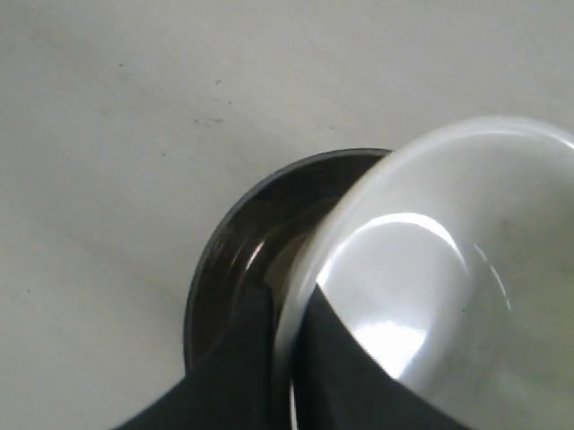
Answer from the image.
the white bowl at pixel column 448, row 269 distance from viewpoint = 6 inches.
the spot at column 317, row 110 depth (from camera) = 11 inches.
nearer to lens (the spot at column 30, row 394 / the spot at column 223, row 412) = The spot at column 223, row 412.
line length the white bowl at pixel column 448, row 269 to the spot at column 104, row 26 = 11 inches.
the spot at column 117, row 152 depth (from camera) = 11 inches.
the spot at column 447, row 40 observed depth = 11 inches.
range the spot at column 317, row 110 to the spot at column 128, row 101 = 5 inches.
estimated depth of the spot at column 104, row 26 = 12 inches.
